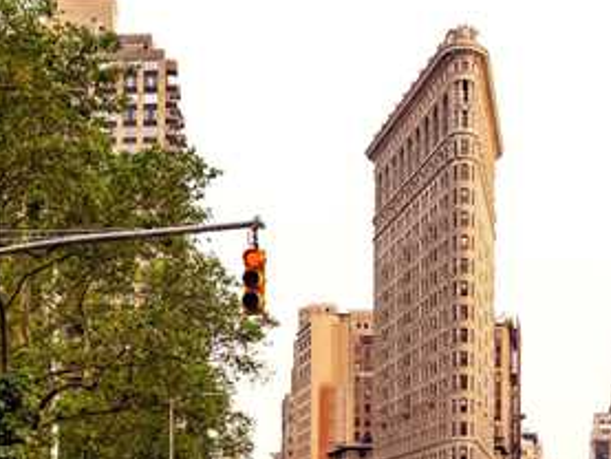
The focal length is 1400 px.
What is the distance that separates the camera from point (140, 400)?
52497 millimetres

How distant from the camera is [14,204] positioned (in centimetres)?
4257

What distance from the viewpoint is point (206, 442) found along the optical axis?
65.1 metres

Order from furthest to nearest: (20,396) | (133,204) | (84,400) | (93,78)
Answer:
(84,400)
(133,204)
(93,78)
(20,396)

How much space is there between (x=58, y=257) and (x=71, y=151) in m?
5.23

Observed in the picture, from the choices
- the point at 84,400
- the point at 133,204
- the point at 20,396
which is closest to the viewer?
the point at 20,396

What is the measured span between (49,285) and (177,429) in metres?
13.1

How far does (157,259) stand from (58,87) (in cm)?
1457

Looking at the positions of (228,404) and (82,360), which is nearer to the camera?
(82,360)

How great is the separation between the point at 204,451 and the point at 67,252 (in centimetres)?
2371

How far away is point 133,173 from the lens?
46.3 metres

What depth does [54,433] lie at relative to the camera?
58903mm

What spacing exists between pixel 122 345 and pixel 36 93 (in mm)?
15726

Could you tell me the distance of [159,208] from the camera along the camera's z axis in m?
48.3

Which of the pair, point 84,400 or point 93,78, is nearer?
point 93,78

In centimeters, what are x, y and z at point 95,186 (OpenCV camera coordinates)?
(-604, -122, 4131)

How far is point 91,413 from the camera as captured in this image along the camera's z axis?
50.2 meters

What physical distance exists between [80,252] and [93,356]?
6765mm

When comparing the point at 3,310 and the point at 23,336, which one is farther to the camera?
the point at 23,336

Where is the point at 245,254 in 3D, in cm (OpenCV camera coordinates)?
(-89, 38, 2120)

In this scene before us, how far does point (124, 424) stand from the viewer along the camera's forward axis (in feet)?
200

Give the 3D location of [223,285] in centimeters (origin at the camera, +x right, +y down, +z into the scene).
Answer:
(-323, 224, 5607)

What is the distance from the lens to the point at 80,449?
63.4 m
